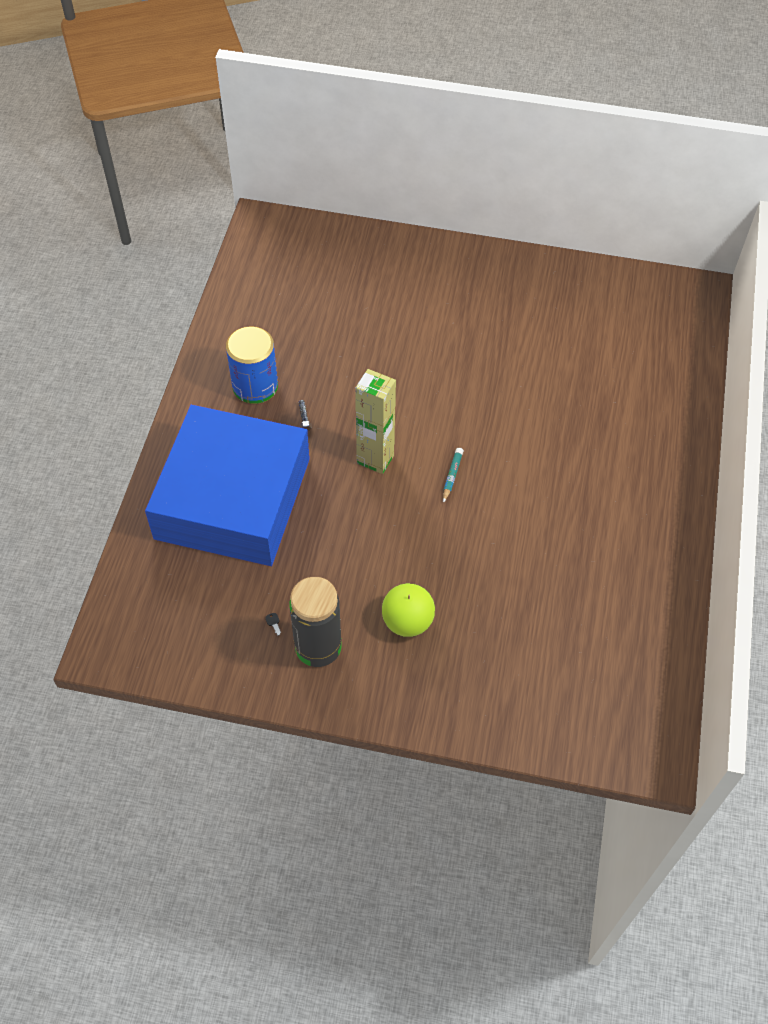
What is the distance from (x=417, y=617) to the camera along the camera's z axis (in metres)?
1.652

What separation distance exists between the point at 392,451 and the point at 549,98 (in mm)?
608

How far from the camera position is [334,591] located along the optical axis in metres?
1.566

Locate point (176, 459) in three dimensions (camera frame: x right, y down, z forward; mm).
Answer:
(-307, -78, 1763)

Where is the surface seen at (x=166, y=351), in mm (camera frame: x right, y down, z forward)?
(-577, -425, 3162)

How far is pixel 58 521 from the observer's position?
9.442ft

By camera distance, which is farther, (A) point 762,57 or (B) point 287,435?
(A) point 762,57

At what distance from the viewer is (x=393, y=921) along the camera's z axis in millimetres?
2385

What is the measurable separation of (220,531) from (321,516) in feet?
0.565

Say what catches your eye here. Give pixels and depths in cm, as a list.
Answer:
- marker [452, 472]: 183.8 cm
- can [252, 365]: 183.4 cm

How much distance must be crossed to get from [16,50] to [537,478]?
2.811 m

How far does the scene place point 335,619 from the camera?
5.180 ft

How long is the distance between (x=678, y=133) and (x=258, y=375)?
0.756 meters

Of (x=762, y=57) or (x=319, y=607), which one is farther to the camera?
(x=762, y=57)

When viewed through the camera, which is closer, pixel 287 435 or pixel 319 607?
pixel 319 607

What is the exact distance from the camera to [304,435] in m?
1.789

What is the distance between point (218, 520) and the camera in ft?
5.602

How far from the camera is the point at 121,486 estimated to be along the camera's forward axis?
2.933m
